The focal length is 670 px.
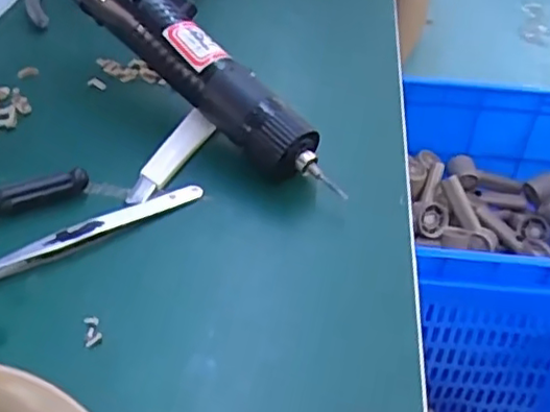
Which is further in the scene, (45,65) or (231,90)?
(45,65)

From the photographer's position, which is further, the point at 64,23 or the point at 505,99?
the point at 505,99

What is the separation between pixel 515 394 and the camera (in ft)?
3.33

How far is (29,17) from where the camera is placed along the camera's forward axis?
47.7cm

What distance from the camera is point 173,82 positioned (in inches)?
15.34

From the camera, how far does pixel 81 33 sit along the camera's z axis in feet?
1.55

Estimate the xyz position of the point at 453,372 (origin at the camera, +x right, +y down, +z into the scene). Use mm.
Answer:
(261, 244, 996)

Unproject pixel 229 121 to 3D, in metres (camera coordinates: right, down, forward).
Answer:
(-0.025, -0.046, 0.366)

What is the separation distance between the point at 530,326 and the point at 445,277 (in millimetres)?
145

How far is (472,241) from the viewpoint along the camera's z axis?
44.23 inches

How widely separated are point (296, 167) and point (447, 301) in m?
0.61

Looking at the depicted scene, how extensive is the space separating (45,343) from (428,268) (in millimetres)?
692

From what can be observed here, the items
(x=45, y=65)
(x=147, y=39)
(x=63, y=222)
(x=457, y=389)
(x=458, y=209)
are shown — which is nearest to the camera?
(x=63, y=222)

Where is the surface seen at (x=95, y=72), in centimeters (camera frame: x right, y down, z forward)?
(-11.8, -8.8, 43.6)

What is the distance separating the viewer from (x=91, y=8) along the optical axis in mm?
412

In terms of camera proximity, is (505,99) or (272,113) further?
(505,99)

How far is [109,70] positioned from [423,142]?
0.93m

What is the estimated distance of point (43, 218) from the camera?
33.0 cm

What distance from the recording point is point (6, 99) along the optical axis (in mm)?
398

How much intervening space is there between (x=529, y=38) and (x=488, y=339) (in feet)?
5.68

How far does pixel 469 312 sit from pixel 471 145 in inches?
18.57

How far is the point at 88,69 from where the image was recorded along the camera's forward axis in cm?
43.9

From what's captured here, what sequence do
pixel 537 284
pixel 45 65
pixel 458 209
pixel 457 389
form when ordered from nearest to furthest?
pixel 45 65, pixel 537 284, pixel 457 389, pixel 458 209
